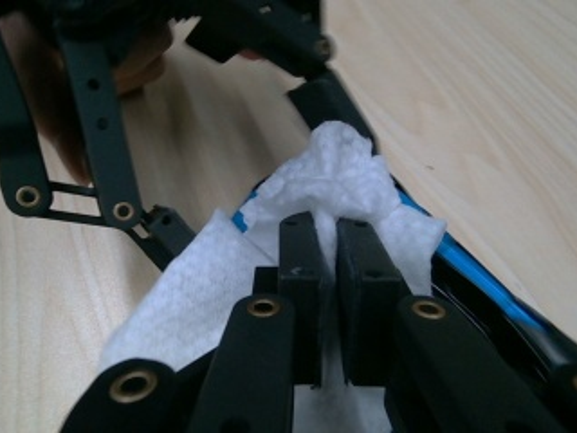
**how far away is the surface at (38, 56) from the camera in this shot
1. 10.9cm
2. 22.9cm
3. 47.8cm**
1. 10.9cm

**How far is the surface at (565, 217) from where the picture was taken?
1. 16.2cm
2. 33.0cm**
1. 16.2cm

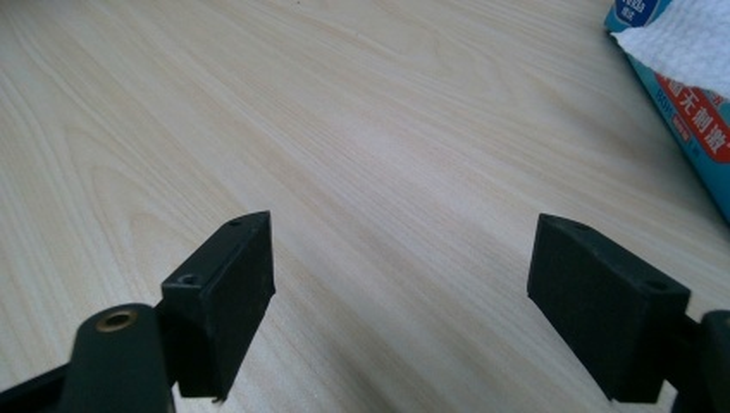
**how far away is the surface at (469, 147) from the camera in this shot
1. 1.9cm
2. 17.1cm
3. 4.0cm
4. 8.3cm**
2. 17.1cm

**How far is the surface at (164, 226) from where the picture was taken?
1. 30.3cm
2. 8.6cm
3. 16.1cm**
3. 16.1cm

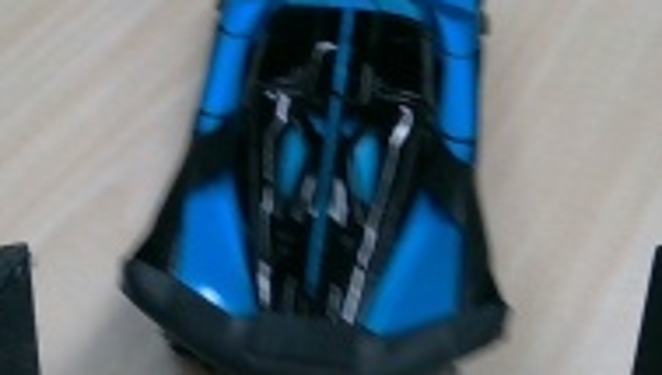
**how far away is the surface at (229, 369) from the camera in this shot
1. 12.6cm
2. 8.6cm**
1. 12.6cm

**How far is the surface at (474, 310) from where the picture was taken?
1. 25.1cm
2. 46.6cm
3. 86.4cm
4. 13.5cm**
4. 13.5cm

